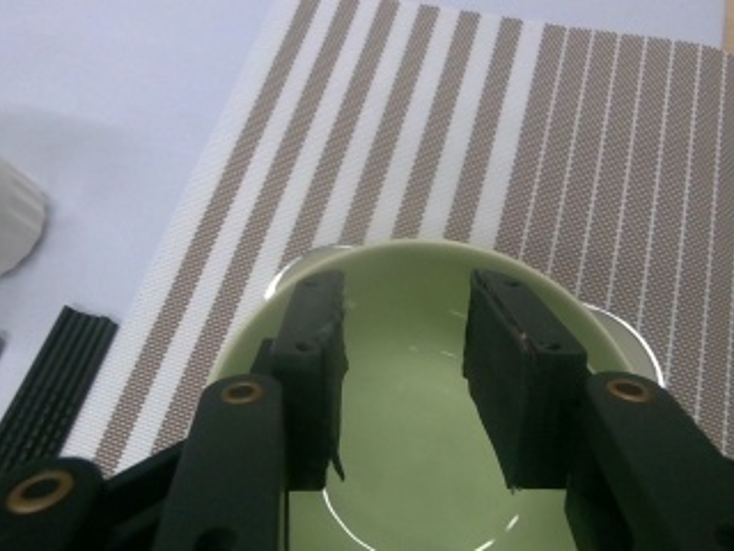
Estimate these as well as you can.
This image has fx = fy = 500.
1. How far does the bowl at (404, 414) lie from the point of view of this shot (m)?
0.188
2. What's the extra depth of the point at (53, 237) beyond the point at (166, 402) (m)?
0.034
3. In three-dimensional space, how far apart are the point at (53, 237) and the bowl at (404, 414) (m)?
0.190
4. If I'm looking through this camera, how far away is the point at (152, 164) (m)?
0.253
